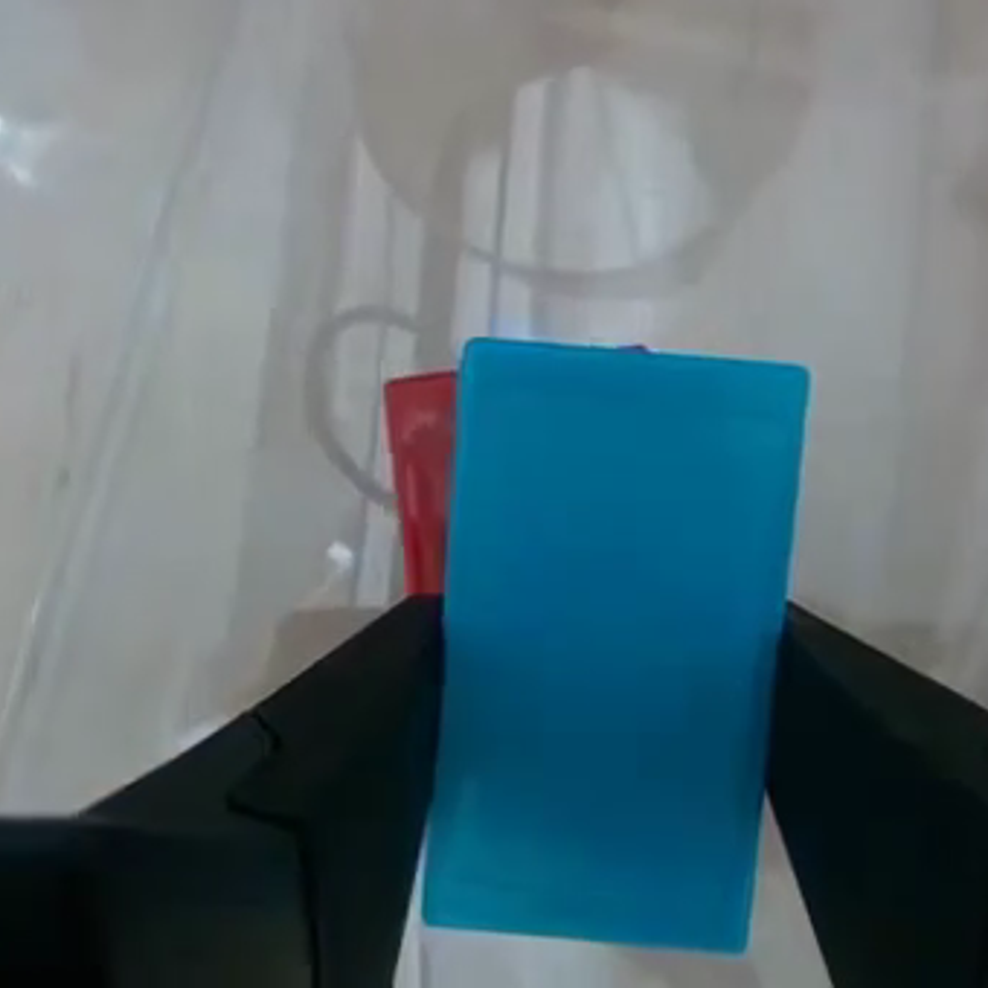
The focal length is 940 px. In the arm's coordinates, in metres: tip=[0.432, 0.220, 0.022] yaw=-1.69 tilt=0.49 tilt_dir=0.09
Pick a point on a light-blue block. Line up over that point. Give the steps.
Light-blue block: pixel (620, 640)
Going straight down, the gripper lands at: (592, 638)
Gap right in the image ≈ 0.003 m
Gap up in the image ≈ -0.001 m
Image right, in the arm's axes = (cos(yaw), sin(yaw)) = (cos(-1.69), sin(-1.69)) = (-0.119, -0.993)
Image up, in the arm's axes = (-sin(yaw), cos(yaw)) = (0.993, -0.119)
Move = gap right * image right + gap up * image up = 0.003 * (-0.119, -0.993) + (-0.001) * (0.993, -0.119) = (-0.001, -0.003) m
Goal = tip + move = (0.432, 0.220) + (-0.001, -0.003) = (0.431, 0.217) m
Length of the move = sqrt((-0.001)^2 + (-0.003)^2) = 0.003 m
Lined up before the move (within 0.02 m)? 0.003 < 0.02, so yes
